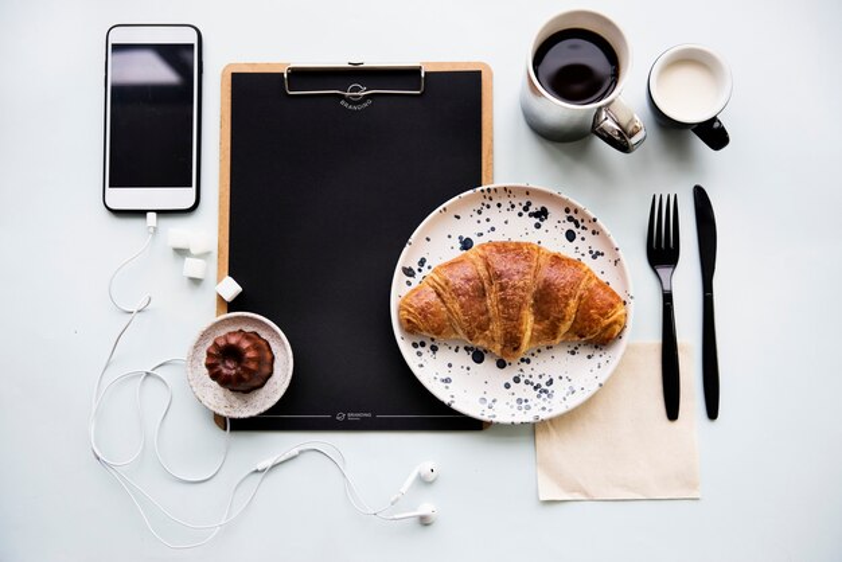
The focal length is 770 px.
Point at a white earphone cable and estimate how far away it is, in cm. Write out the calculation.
Location: (215, 471)
Edges: (100, 371), (393, 519)
Size in the image = sqrt((393 - 100)^2 + (519 - 371)^2) = 328 px
True size: about 26.5 cm
Depth = focal length * true size / size in the image = 770 * 26.5 / 328 = 62.2 cm
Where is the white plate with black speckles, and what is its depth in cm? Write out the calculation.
Location: (541, 365)
Edges: (509, 187), (511, 421)
Size in the image = sqrt((511 - 509)^2 + (421 - 187)^2) = 234 px
True size: about 18.7 cm
Depth = focal length * true size / size in the image = 770 * 18.7 / 234 = 61.5 cm
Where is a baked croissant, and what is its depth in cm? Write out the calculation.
Location: (514, 301)
Edges: (401, 299), (624, 307)
Size in the image = sqrt((624 - 401)^2 + (307 - 299)^2) = 223 px
True size: about 17.0 cm
Depth = focal length * true size / size in the image = 770 * 17.0 / 223 = 58.7 cm
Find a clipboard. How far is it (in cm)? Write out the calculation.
Location: (343, 222)
Edges: (327, 429), (354, 66)
Size in the image = sqrt((354 - 327)^2 + (429 - 66)^2) = 364 px
True size: about 29.8 cm
Depth = focal length * true size / size in the image = 770 * 29.8 / 364 = 63.0 cm
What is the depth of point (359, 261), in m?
0.63
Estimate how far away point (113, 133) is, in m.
0.64
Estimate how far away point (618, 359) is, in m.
0.60
